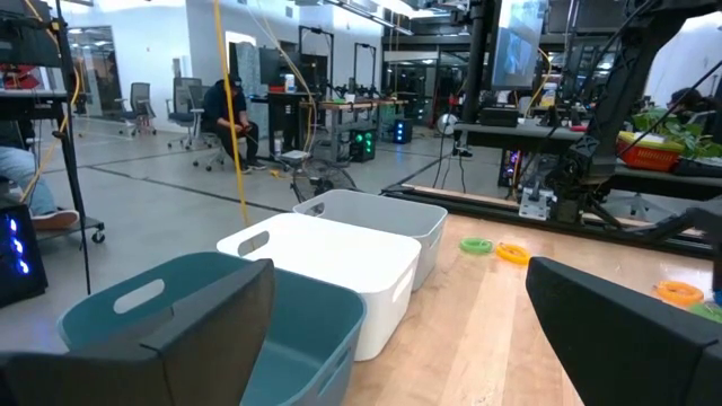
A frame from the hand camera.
### The teal bin seen at x=301, y=370, the white bin seen at x=359, y=258: which is nearer to the fingertips? Answer in a sentence.
The teal bin is nearest.

